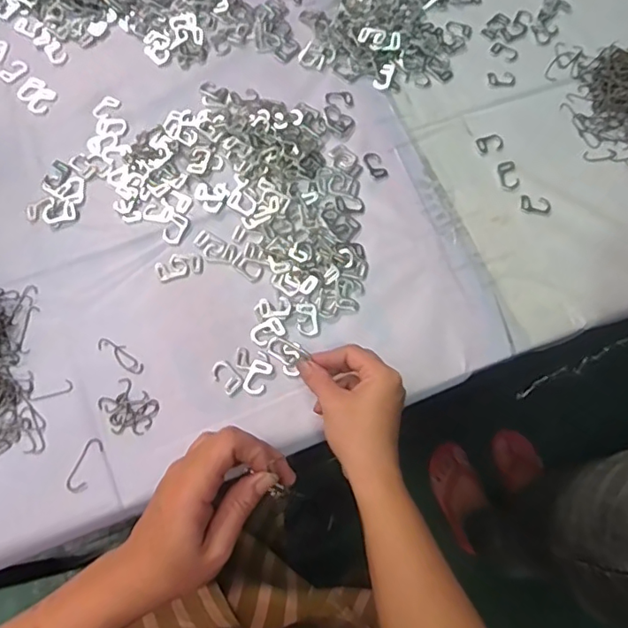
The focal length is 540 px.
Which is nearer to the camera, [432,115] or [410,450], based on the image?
[432,115]

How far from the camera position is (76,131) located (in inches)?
22.55

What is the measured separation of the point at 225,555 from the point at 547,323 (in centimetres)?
35.4

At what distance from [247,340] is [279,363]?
0.039m

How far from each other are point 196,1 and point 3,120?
25.9cm

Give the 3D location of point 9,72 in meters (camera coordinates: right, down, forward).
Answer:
(-0.339, -0.268, 0.599)

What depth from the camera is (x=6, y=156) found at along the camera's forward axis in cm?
55.9

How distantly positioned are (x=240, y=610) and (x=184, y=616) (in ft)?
0.201

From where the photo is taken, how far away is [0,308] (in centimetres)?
49.8

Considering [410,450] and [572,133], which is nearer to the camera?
[572,133]

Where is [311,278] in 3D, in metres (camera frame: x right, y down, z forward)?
(-0.002, -0.034, 0.512)

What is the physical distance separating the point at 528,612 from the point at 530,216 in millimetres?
1152

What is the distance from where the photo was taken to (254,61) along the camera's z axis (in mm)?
609

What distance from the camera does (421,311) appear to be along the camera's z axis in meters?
0.510

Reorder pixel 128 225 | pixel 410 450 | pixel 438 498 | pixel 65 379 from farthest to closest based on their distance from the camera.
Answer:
pixel 410 450 > pixel 438 498 > pixel 128 225 > pixel 65 379

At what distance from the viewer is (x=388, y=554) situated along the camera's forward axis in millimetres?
386

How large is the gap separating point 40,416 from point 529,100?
591 millimetres

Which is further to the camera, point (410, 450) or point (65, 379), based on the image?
point (410, 450)

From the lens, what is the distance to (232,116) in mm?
576

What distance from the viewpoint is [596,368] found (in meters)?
1.149

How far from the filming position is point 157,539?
32.5cm

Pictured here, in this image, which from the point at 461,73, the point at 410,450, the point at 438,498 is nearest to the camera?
the point at 461,73

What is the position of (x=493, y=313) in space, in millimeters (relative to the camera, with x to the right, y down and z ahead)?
(170, 0, 510)
